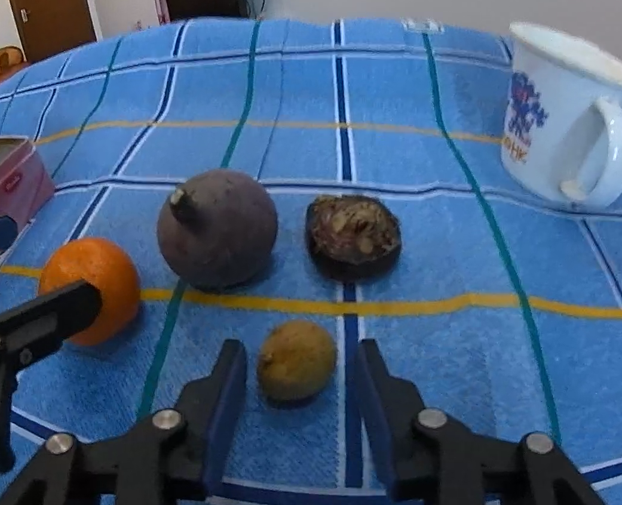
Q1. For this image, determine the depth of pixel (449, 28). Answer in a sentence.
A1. From the viewpoint of this photo, pixel (449, 28) is 272 millimetres away.

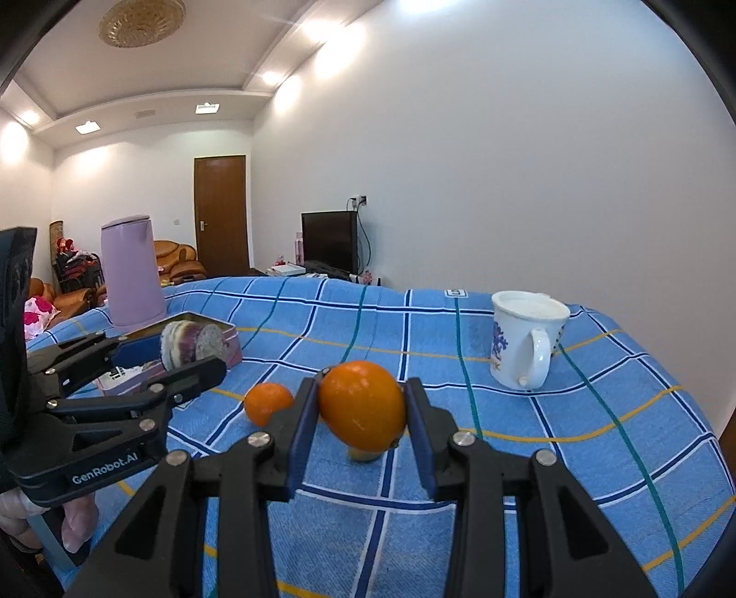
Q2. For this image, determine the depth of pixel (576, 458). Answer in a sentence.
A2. From the viewpoint of this photo, pixel (576, 458) is 168 millimetres away.

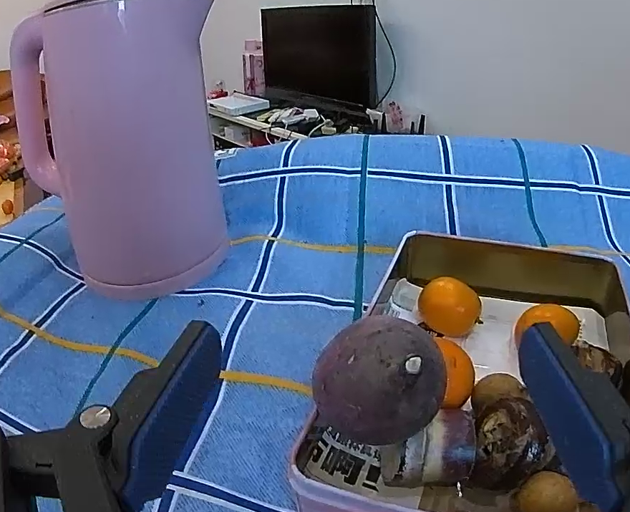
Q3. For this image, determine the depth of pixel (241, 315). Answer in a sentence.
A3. From the viewpoint of this photo, pixel (241, 315) is 291 millimetres away.

